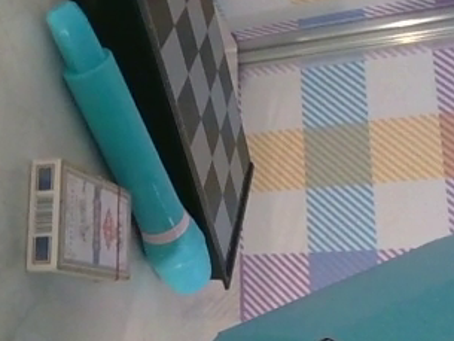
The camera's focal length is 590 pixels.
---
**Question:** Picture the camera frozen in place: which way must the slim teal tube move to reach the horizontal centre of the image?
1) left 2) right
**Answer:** 2)

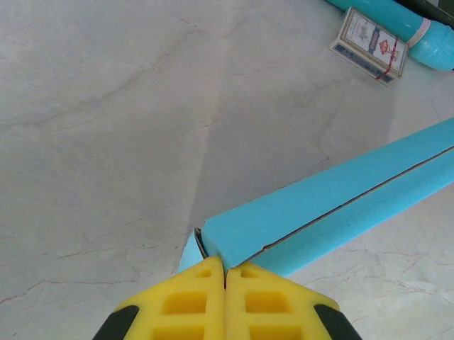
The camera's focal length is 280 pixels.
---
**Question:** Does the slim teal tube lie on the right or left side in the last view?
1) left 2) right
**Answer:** 2)

